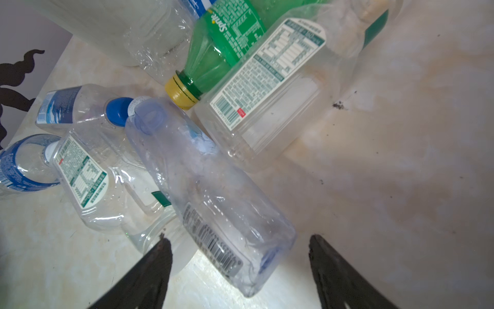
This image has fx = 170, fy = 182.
In the gripper frame, the blue label seen at <57, 106>'s up/down displacement from the approach line is 3.6 cm up.
Distance from the claw tips to the bottle seen at <258, 245> is estimated at 1.2 cm.
From the lens, the blue label seen at <57, 106> is about 19.9 cm away.
Relative to my fingers, the blue label seen at <57, 106> is on my left.
